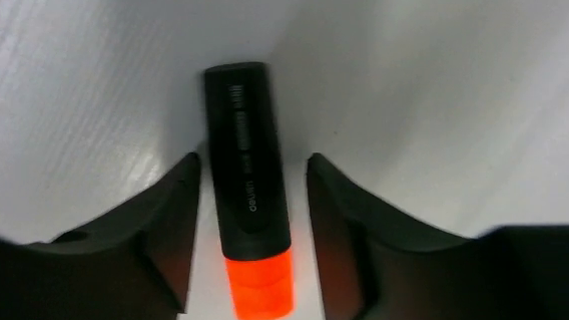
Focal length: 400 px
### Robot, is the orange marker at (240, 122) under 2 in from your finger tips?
yes

